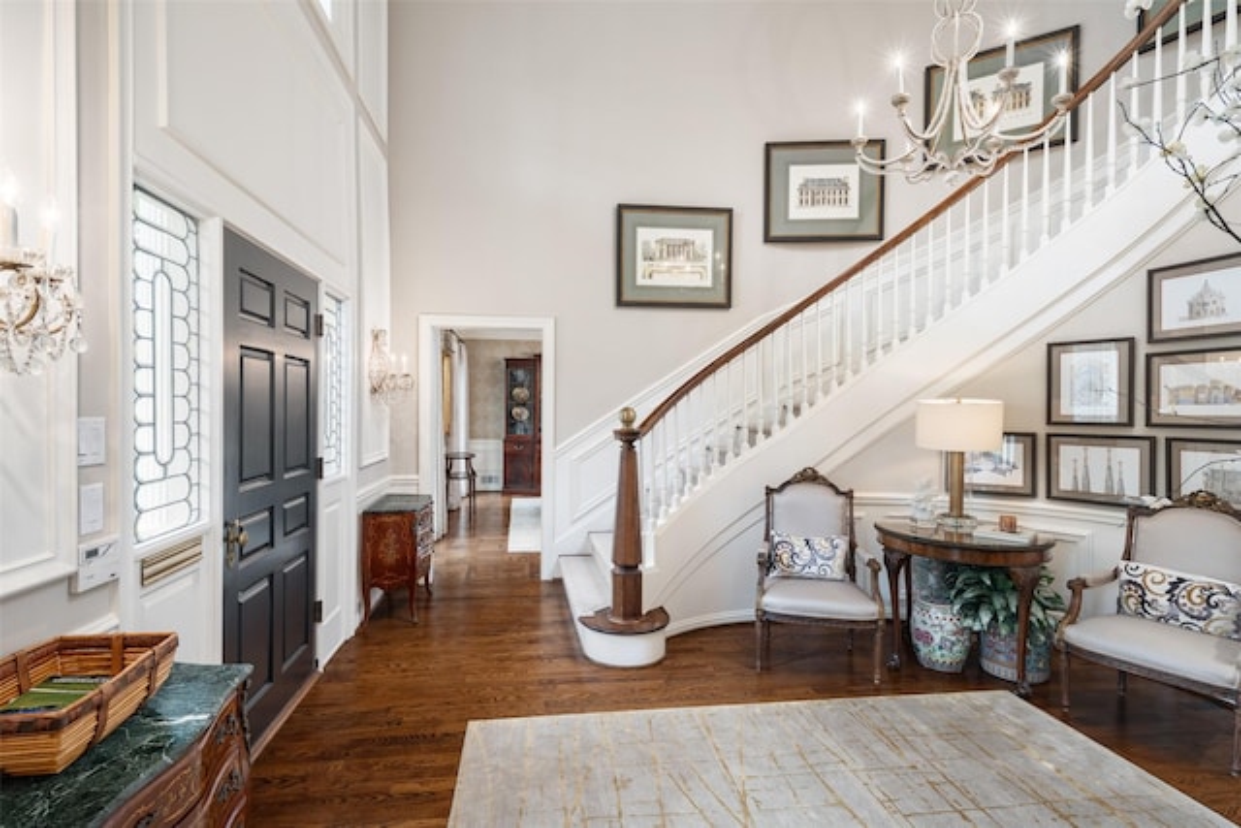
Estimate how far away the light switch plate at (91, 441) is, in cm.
152.6
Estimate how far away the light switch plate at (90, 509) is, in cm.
153.3
